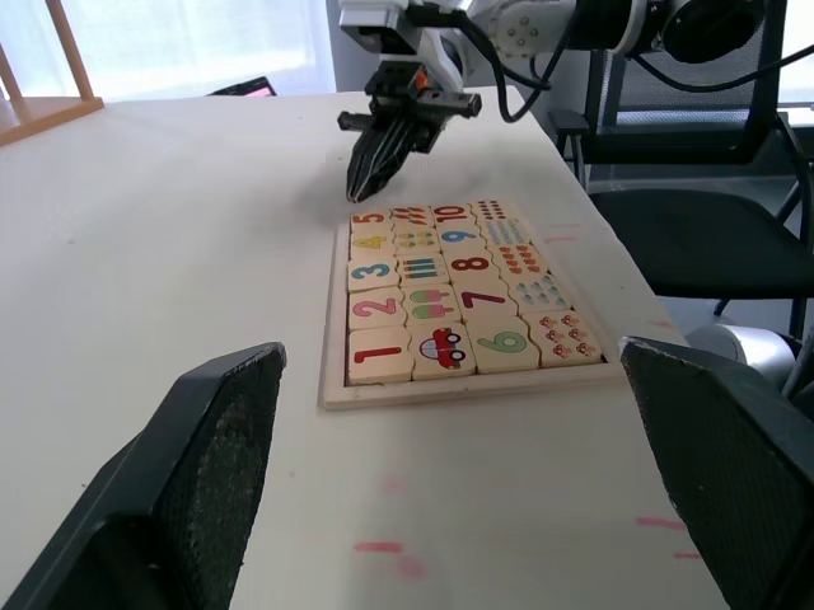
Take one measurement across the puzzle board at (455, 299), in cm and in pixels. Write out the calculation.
Physical span ≈ 13.2 cm
Endpoints: (328, 311), (576, 289)
Span in the image = √((576 - 328)² + (311 - 289)²) = 249 px
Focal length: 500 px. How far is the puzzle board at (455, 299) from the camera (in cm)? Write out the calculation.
Depth = focal length · physical span / span in the image = 500 · 13.2 / 249 = 26.5 cm
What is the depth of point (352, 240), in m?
0.323
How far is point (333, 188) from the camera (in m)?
0.405
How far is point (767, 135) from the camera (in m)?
1.057
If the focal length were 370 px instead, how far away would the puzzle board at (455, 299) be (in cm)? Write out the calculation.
Depth = focal length · physical span / span in the image = 370 · 13.2 / 249 = 19.6 cm
